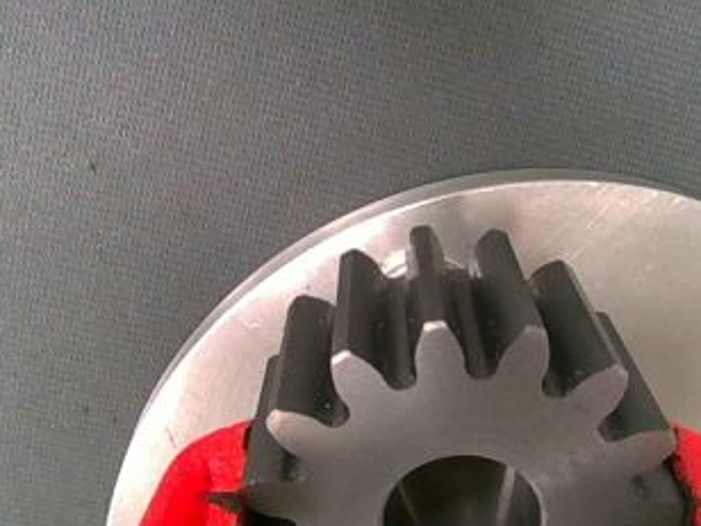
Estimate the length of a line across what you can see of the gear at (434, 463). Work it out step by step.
True size ≈ 3.9 cm
Endpoints: (263, 525), (644, 388)
Apparent size = √((644 - 263)² + (525 - 388)²) = 405 px
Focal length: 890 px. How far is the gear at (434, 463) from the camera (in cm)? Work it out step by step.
Distance = focal length × true size / apparent size = 890 × 3.9 / 405 = 8.6 cm
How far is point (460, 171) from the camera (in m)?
0.135
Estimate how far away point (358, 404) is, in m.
0.079
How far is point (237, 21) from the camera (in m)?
0.126
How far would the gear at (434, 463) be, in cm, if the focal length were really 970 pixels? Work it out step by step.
Distance = focal length × true size / apparent size = 970 × 3.9 / 405 = 9.3 cm
